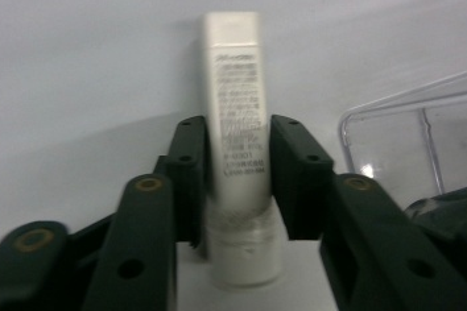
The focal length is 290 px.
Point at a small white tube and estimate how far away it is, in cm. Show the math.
Location: (242, 218)
Edges: (237, 13), (245, 288)
Size in the image = √((245 - 237)² + (288 - 13)²) = 275 px
True size ≈ 8.5 cm
Depth = focal length · true size / size in the image = 290 · 8.5 / 275 = 9.0 cm
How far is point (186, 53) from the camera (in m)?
0.107
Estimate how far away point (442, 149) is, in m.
0.131
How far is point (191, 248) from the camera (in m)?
0.104
